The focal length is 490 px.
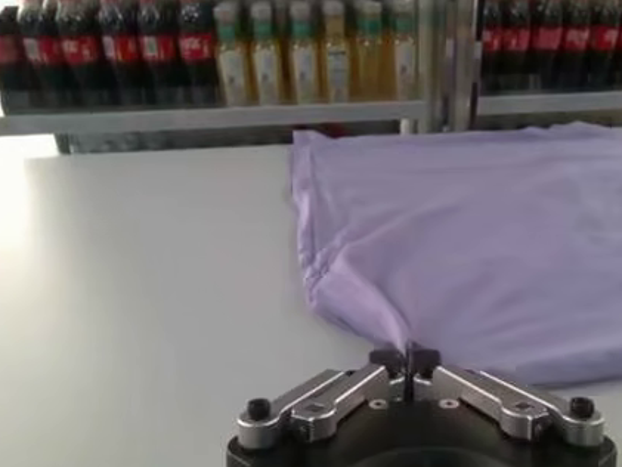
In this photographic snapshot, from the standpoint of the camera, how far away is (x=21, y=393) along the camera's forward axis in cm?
24.3

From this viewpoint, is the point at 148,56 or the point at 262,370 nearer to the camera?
the point at 262,370

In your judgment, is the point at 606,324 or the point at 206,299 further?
the point at 206,299

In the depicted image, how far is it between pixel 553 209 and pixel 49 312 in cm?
36.5

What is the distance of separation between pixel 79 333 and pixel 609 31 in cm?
121.2

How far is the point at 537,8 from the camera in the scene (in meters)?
1.03

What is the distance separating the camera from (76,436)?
0.22m

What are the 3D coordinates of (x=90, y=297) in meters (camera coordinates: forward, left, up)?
(0.311, 0.131, -0.039)

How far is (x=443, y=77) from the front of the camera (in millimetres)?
978

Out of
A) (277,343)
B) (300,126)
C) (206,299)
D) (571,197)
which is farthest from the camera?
(300,126)

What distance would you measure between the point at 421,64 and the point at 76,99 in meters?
0.72

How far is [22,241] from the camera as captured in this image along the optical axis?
1.262ft

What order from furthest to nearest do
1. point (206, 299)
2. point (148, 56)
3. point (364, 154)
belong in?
point (148, 56) > point (364, 154) > point (206, 299)

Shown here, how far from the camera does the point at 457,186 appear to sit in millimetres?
431

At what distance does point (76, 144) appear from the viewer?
134.1 centimetres

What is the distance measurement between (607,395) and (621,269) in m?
0.12

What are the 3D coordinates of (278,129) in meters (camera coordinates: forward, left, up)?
(1.302, 0.079, 0.272)

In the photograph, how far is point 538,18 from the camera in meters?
1.03

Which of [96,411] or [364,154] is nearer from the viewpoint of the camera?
[96,411]

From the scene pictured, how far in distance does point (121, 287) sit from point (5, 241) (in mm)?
127

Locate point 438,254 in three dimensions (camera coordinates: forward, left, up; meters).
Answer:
(0.329, -0.088, -0.015)

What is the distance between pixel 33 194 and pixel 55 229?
89 millimetres

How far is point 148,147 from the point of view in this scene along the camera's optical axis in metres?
1.29
